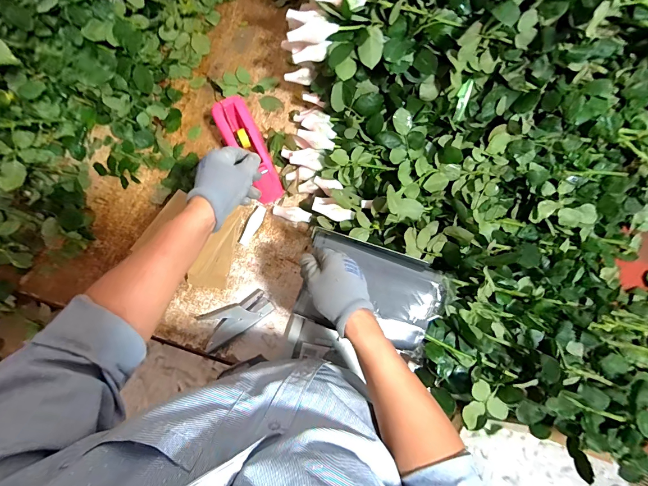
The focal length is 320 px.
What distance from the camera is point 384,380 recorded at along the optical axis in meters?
0.376

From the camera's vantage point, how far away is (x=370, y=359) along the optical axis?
38.5cm

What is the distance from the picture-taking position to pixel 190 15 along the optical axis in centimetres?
78.3

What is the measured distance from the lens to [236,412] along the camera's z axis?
0.986 ft

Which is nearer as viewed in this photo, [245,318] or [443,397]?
[443,397]

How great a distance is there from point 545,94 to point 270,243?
0.599 meters

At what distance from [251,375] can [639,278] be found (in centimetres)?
83.2

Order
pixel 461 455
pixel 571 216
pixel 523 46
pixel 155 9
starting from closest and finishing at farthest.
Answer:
pixel 461 455
pixel 523 46
pixel 571 216
pixel 155 9

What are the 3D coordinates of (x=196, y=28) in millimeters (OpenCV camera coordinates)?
(-309, -521, 783)

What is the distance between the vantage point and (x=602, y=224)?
2.222 ft

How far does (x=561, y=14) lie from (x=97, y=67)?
86.9 centimetres

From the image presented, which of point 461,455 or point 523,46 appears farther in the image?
point 523,46

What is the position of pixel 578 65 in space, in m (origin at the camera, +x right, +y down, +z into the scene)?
(0.442, -0.307, 0.558)

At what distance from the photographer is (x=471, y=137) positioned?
0.627 metres

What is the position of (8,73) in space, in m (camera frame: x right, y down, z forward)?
(-0.652, -0.350, 0.665)

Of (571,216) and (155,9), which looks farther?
(155,9)

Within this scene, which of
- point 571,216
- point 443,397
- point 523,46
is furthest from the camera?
point 571,216

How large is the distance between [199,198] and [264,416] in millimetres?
274

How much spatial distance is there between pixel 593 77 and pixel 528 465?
1.226 meters

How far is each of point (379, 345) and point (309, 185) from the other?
0.403 metres

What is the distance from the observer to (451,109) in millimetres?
635

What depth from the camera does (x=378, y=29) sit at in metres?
0.528

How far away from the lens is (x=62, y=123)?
71.4 centimetres
